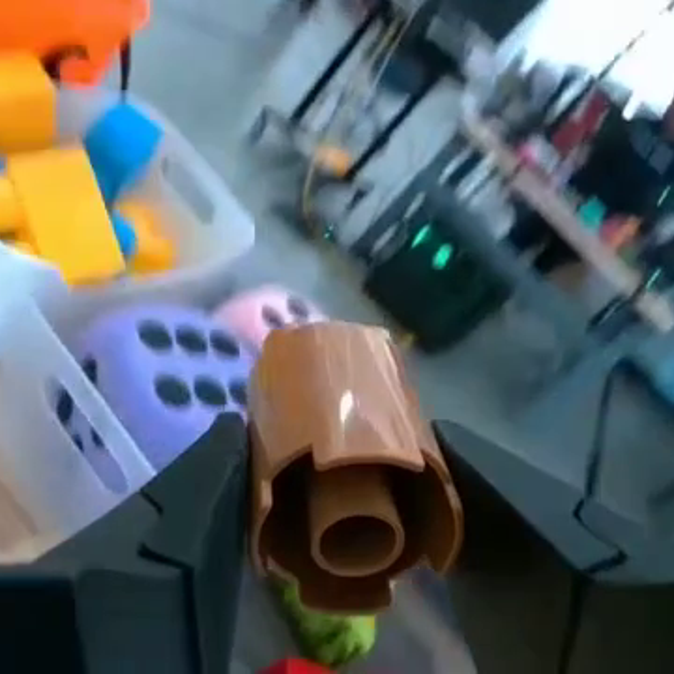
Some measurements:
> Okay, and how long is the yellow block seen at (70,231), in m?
In the real world, the longest dimension of the yellow block seen at (70,231) is about 0.065 m.
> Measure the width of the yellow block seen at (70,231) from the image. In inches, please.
The span of the yellow block seen at (70,231) from edge to edge is 1.6 in.
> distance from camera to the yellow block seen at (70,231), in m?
Relative to the camera, the yellow block seen at (70,231) sits at a depth of 0.289 m.
